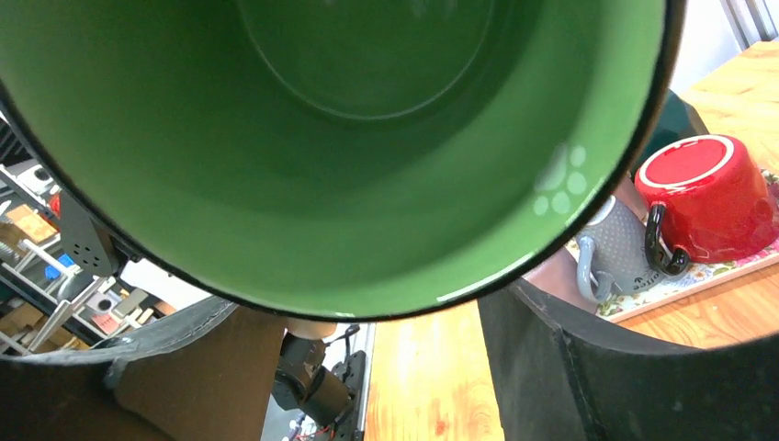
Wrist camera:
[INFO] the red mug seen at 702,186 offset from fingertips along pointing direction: 143 mm.
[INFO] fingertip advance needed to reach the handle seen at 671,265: 113 mm.
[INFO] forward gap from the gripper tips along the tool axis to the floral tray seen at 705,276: 101 mm.
